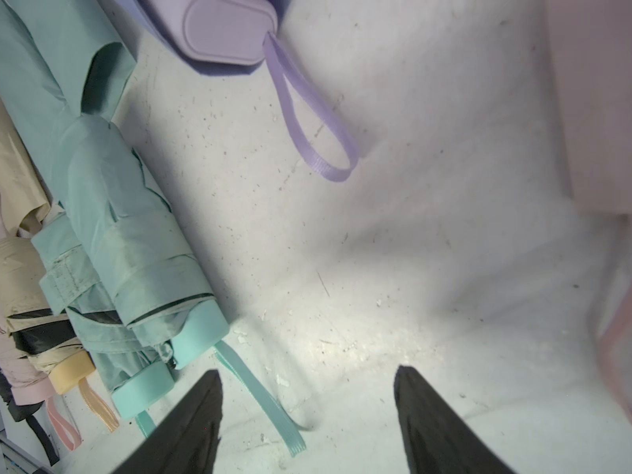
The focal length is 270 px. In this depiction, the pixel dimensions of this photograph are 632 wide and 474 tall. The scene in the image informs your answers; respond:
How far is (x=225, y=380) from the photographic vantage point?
0.619 feet

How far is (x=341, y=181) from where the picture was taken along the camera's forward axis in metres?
0.130

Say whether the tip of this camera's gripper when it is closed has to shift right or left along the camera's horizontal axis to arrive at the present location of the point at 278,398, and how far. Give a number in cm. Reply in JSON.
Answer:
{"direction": "left", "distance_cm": 2.1}

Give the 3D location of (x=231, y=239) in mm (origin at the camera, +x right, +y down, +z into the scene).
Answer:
(-54, 2, 167)

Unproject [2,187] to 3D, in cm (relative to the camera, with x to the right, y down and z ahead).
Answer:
(-33.1, -4.9, 26.8)

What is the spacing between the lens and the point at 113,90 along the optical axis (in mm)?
198

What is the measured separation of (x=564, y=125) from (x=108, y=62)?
10.71 inches

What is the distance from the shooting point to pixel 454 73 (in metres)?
0.104

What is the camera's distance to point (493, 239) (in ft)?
0.349

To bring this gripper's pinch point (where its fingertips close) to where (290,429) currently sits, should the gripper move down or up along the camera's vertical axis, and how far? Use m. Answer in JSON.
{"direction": "down", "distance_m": 0.057}

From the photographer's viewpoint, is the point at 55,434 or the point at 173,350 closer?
the point at 173,350

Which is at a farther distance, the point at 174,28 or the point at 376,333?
the point at 376,333

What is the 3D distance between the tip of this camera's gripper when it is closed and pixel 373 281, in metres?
0.054

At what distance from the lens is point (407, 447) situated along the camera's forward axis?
0.090 metres

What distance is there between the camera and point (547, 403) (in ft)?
0.349

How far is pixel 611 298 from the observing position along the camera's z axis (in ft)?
0.308

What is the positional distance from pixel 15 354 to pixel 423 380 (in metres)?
0.448

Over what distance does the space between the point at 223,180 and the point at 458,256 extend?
0.437 feet

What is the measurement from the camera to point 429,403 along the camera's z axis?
3.01 inches

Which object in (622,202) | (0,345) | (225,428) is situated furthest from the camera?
(0,345)

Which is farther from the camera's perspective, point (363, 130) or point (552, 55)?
point (363, 130)

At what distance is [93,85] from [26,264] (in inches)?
7.43

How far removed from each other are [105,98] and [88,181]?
9.3 centimetres

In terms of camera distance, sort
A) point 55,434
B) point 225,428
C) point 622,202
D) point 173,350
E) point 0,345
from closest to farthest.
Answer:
point 622,202 → point 173,350 → point 225,428 → point 0,345 → point 55,434

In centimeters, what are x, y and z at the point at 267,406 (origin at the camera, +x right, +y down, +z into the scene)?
(-2.9, 9.2, 15.6)

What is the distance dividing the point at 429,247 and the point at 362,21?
9.6 centimetres

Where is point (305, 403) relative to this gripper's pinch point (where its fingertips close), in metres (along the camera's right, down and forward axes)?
(-0.004, 0.043, 0.063)
